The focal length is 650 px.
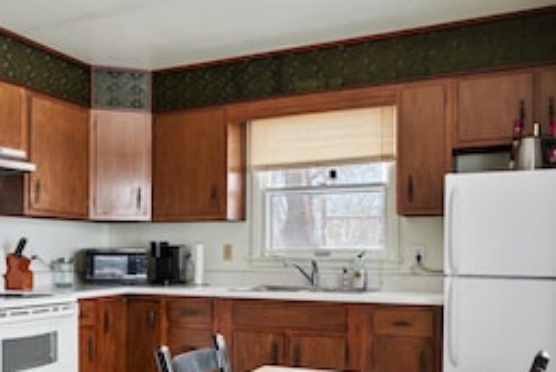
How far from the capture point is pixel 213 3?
139 inches

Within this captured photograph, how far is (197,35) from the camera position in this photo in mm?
4052

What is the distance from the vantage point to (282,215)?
4646mm

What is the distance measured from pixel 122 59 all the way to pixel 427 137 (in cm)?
209

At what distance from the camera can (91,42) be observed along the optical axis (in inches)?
161

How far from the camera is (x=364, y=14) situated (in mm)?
3775

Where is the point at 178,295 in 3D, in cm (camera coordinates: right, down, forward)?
(-65, 71, 409)

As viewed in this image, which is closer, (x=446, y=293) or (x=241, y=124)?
(x=446, y=293)

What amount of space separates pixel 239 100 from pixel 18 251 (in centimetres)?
178

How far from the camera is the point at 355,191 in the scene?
4464 mm

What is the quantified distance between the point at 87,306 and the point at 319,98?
6.46 ft

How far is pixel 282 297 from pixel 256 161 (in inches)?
47.2

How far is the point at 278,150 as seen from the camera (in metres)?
4.60

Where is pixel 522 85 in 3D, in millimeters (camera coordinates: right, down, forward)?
(1300, -522, 3786)

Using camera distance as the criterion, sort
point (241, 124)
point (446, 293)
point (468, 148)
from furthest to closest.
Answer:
point (241, 124), point (468, 148), point (446, 293)

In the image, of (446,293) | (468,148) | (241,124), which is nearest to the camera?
(446,293)

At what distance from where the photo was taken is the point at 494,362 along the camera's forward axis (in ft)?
10.3

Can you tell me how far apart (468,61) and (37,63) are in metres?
2.59

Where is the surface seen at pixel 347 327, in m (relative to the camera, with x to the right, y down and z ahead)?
(0.38, 0.80, 3.65)

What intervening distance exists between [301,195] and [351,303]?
1150mm

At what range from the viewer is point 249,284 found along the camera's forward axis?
4615 mm

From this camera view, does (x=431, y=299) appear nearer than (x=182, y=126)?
Yes

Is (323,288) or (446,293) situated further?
(323,288)
